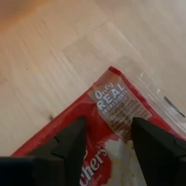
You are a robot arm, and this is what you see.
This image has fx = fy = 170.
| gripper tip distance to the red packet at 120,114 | 0.9 cm |
